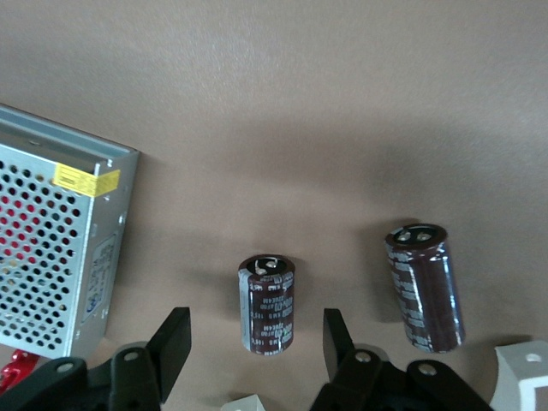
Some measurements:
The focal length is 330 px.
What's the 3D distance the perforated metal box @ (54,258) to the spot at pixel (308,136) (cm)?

13.9 centimeters.

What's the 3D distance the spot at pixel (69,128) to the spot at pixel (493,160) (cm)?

21.9 centimeters.

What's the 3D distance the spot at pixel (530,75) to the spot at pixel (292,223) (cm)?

13.2 centimeters.

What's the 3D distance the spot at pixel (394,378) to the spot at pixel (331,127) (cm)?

11.3 centimeters.

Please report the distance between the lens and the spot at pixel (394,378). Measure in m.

0.109 meters.

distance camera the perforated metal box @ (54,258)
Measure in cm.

16.1 centimeters.

